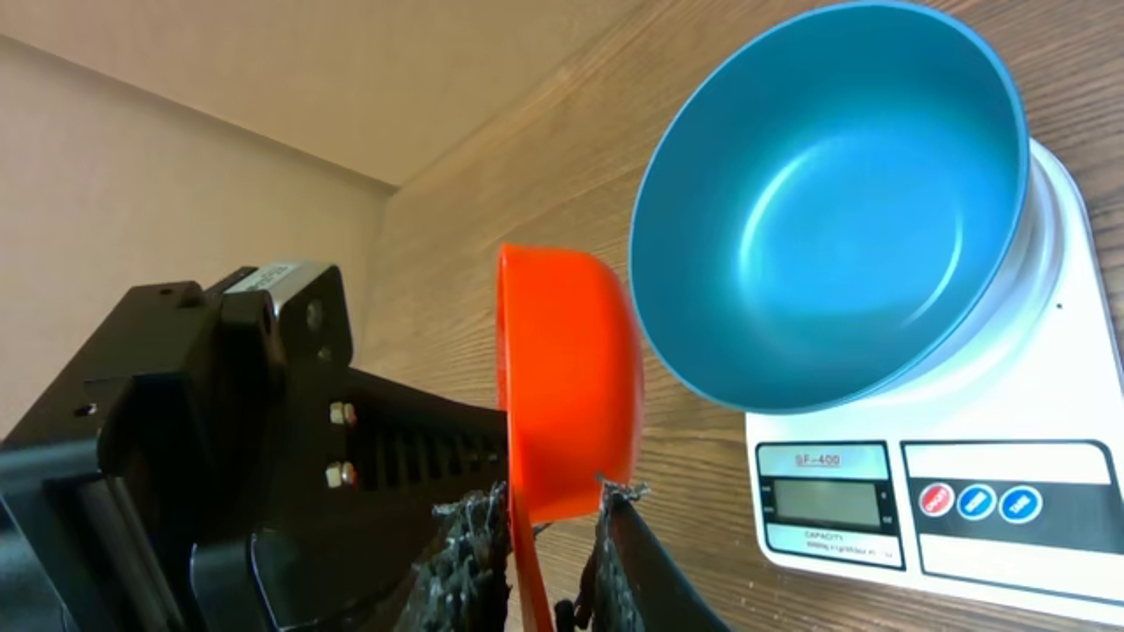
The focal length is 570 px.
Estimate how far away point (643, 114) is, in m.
0.466
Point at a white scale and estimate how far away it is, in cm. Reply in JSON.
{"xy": [938, 485], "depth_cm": 23.7}
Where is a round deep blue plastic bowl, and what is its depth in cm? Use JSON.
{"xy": [833, 190], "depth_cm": 27.8}
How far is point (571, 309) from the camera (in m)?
0.116
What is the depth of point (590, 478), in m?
0.110
